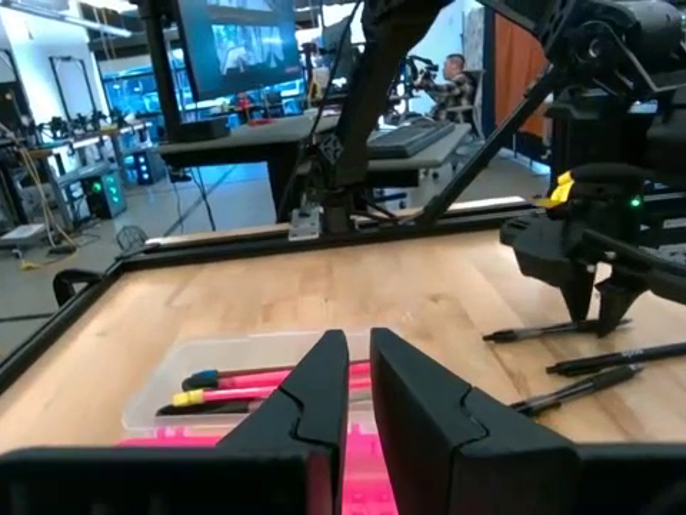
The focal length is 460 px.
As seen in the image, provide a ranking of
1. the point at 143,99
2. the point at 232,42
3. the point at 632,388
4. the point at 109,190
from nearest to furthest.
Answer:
the point at 632,388 < the point at 232,42 < the point at 109,190 < the point at 143,99

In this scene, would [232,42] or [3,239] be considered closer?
[232,42]

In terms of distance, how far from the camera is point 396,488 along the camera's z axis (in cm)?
8.7

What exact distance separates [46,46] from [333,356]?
5.627 metres

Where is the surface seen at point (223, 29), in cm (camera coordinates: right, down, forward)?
(-32.2, -61.1, 122.1)

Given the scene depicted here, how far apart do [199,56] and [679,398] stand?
1153mm

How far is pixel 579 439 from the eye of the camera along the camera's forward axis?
12.98 inches

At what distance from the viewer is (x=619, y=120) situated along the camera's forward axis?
358 millimetres

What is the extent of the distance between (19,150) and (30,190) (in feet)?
1.357

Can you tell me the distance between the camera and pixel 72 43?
4559mm

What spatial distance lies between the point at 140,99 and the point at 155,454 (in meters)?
5.410

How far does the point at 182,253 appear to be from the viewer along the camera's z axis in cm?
75.7

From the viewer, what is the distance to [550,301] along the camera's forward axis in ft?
1.697

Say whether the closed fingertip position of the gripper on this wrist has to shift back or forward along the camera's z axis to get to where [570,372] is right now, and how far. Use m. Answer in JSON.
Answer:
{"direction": "forward", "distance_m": 0.286}

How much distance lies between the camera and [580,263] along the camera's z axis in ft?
1.336

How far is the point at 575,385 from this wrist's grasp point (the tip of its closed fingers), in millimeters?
331

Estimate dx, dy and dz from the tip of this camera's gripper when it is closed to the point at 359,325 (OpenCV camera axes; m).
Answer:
(0.014, 0.054, 0.400)

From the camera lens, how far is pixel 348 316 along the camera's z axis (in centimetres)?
53.0

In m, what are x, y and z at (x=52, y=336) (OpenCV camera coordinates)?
(-0.358, 0.097, 0.540)

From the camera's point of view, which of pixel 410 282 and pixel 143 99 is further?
pixel 143 99

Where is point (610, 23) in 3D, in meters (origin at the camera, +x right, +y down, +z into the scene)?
(0.203, -0.178, 0.366)

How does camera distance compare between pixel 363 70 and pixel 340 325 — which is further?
pixel 363 70

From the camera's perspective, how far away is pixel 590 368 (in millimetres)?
397

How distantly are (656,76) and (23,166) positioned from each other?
4.598m

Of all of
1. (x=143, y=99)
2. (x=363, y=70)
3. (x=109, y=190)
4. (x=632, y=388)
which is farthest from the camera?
(x=143, y=99)

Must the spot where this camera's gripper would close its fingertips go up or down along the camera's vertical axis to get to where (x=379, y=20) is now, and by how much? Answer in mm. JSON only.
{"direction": "up", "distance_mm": 280}

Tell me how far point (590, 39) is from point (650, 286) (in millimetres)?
202
